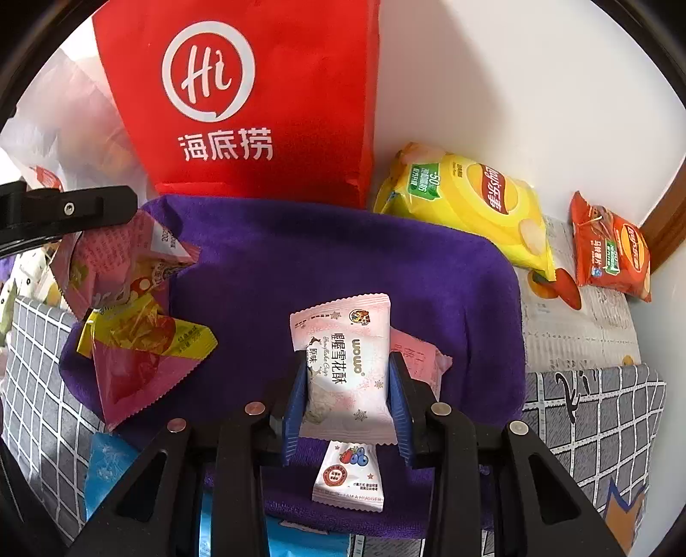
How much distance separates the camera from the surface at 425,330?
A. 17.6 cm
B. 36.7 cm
A. 17.6 cm
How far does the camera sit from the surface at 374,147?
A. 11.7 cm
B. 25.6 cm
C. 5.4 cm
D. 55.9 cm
B. 25.6 cm
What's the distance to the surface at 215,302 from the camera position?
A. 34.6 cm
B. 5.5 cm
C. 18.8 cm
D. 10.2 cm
C. 18.8 cm
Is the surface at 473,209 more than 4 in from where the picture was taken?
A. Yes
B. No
A. Yes
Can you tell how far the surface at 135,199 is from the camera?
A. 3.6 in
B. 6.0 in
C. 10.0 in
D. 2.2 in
A. 3.6 in
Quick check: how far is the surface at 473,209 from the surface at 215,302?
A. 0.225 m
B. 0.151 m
A. 0.225 m
